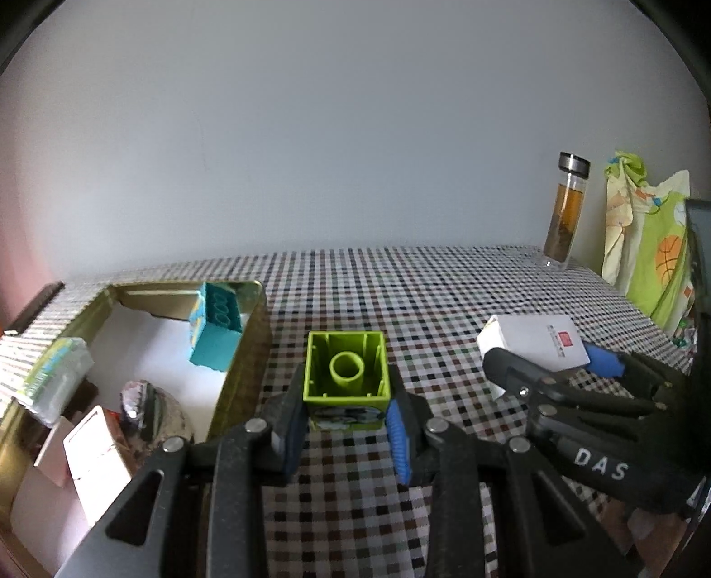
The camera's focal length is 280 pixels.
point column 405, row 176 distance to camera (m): 0.39
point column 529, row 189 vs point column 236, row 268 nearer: point column 236, row 268
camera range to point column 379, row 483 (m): 0.13
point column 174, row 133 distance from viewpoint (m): 0.29
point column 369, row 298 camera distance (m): 0.30
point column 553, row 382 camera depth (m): 0.09
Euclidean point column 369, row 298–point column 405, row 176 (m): 0.21
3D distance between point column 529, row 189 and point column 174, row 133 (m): 0.61
